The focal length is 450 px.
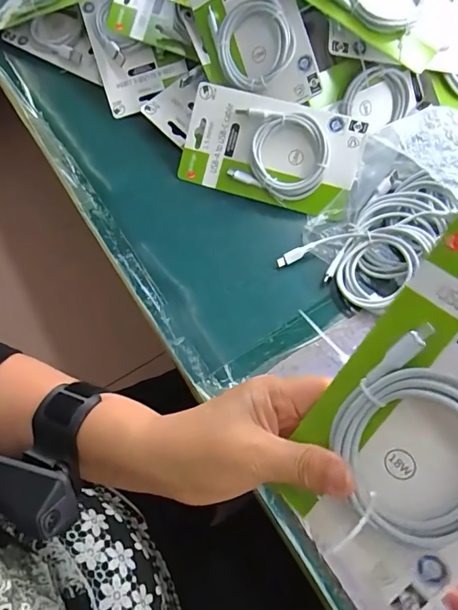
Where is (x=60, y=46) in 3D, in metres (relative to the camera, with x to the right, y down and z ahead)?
(-0.210, -0.322, 0.557)

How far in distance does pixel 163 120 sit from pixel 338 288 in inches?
10.99

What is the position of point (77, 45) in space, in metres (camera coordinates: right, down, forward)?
(-0.188, -0.323, 0.555)

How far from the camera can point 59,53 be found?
56.1 centimetres

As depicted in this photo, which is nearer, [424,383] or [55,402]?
[424,383]

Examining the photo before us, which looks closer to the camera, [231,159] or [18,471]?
[18,471]

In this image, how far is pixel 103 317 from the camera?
1980 millimetres

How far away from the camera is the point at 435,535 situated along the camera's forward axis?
0.21 m

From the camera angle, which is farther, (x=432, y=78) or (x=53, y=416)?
(x=432, y=78)

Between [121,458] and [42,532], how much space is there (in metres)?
0.06

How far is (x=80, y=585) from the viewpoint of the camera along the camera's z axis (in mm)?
322

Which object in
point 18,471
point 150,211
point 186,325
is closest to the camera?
point 18,471

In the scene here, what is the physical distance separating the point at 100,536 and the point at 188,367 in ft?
0.50

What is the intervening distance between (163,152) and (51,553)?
39.5cm

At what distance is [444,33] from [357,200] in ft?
0.58

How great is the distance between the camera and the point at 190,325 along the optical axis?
0.41 m

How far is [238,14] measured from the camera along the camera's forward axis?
1.484 ft

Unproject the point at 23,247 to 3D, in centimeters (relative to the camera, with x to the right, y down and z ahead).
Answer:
(-81.6, -22.7, 176.9)

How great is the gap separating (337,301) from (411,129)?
163 mm

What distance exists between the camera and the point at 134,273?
1.391ft

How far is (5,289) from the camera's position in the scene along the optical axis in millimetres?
1812

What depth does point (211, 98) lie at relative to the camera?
1.527ft

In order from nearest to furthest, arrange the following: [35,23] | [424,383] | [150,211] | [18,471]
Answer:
[424,383]
[18,471]
[150,211]
[35,23]
